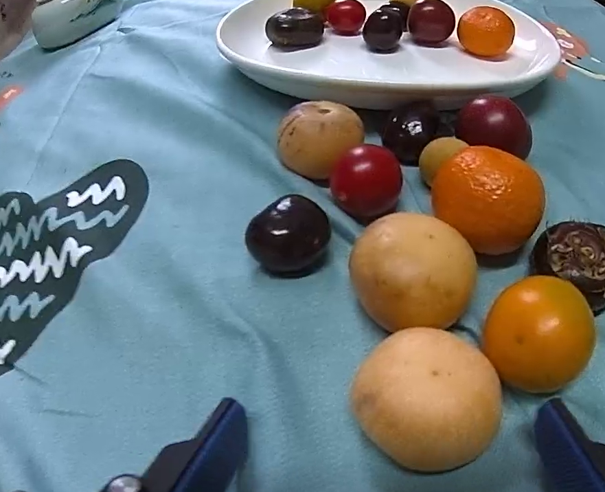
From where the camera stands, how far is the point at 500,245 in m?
0.146

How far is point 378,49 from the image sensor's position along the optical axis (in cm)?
29.0

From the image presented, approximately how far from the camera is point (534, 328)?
0.109 meters

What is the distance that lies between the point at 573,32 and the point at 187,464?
500 millimetres

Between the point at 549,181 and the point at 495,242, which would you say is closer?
the point at 495,242

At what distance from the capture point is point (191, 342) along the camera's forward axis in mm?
153

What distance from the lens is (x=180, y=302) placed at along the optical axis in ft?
0.542

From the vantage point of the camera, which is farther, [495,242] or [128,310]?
[128,310]

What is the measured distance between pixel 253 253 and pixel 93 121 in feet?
0.688

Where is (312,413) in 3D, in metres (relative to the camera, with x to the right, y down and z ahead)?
(0.002, 0.054, 0.129)

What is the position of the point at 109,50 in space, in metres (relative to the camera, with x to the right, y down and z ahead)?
(-0.219, -0.212, 0.392)

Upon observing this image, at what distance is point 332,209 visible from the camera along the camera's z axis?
185 millimetres

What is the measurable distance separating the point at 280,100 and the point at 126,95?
135mm

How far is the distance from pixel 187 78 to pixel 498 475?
320mm

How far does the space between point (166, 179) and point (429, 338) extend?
16.6 centimetres

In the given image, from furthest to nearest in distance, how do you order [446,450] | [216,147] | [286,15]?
[286,15] → [216,147] → [446,450]

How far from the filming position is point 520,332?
111mm

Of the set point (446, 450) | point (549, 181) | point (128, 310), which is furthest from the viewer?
point (549, 181)

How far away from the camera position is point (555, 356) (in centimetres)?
10.6

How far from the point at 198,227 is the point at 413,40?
0.237 m

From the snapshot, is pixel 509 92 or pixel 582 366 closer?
pixel 582 366

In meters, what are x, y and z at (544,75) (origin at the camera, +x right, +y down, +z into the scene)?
(0.140, -0.109, 0.212)

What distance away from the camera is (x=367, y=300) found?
0.138 meters
